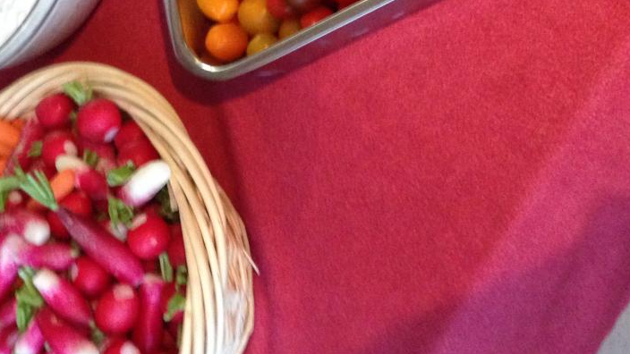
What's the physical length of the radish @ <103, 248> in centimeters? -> Approximately 7.6 centimetres.
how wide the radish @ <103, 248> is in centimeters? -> Somewhere near 2.0 centimetres.
